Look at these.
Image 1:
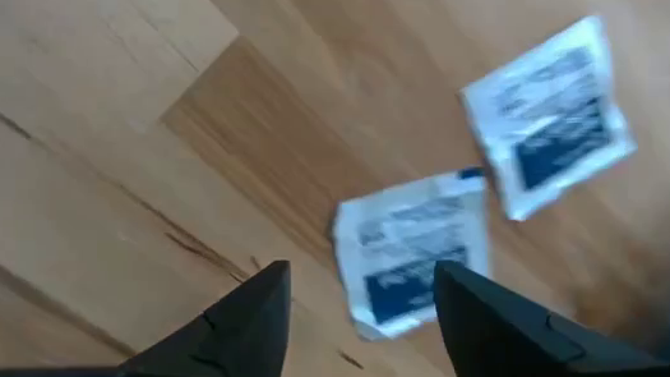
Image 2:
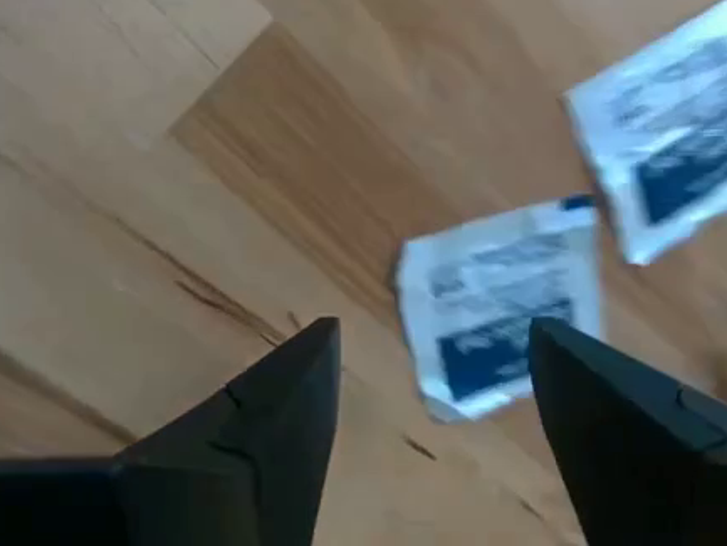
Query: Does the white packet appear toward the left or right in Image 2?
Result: right
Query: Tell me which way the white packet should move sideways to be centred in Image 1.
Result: left
